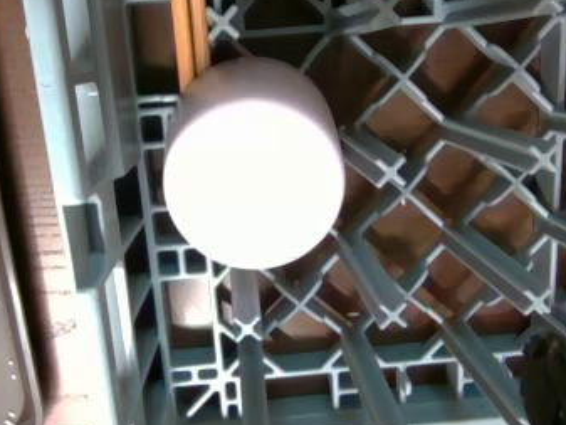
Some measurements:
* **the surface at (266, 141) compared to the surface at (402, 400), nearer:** the surface at (266, 141)
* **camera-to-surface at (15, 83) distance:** 0.25 m
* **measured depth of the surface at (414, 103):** 0.27 m
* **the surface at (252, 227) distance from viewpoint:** 0.17 m
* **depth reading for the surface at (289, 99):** 0.16 m
